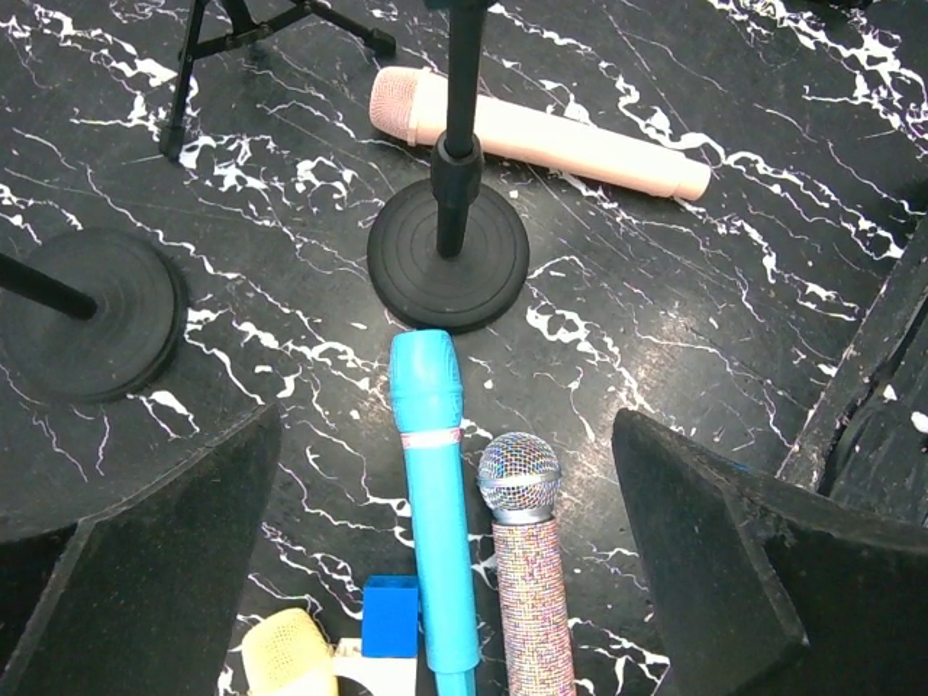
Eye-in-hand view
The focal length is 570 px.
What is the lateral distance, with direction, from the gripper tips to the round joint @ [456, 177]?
Right by 3 millimeters
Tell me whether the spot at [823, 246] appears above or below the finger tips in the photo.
Above
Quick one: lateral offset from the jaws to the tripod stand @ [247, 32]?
Left by 142 millimeters
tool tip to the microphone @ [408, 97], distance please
Roughly 282 millimeters
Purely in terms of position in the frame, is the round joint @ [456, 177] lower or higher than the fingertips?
Higher
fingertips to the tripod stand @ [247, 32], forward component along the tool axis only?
Roughly 338 millimeters
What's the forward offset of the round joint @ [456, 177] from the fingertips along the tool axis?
Roughly 147 millimeters
